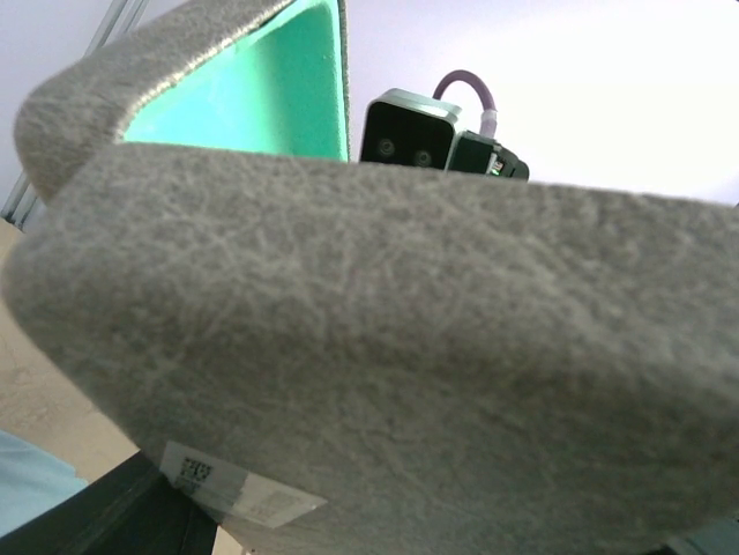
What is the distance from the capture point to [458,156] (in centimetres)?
23.3

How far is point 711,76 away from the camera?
0.700 meters

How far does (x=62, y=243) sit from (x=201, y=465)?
3.4 centimetres

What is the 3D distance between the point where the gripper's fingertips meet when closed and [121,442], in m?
0.480

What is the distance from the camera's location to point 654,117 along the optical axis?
71.5cm

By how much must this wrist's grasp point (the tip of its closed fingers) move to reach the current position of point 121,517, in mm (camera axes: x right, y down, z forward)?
(-33, -4, -39)

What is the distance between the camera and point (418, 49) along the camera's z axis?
723 mm

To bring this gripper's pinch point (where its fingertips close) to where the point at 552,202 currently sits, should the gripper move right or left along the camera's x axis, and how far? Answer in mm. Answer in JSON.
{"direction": "right", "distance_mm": 17}

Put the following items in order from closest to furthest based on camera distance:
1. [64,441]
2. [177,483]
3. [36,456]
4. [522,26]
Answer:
[177,483], [36,456], [64,441], [522,26]

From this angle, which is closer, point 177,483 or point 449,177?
point 449,177

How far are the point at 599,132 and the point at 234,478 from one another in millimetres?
812

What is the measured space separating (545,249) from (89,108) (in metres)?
0.057

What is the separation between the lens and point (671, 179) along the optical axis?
0.732 m

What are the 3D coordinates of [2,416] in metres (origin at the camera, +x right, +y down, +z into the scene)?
(-0.342, 0.128, 0.414)

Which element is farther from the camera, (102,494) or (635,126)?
(635,126)

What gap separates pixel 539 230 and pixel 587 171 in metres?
0.790

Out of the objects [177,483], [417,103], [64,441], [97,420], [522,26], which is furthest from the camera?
[522,26]

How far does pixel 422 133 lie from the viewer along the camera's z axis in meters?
0.211

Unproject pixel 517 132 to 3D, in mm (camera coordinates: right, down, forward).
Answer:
(239, -239, 733)

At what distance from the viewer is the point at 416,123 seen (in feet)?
0.685

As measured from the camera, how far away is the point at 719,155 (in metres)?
0.718

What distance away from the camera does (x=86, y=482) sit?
403 millimetres

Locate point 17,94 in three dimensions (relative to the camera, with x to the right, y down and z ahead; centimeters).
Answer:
(-52.8, -27.6, 66.7)

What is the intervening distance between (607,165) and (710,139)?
0.162 metres

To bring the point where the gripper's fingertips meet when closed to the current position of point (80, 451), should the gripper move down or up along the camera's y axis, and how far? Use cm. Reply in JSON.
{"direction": "down", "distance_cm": 13.3}
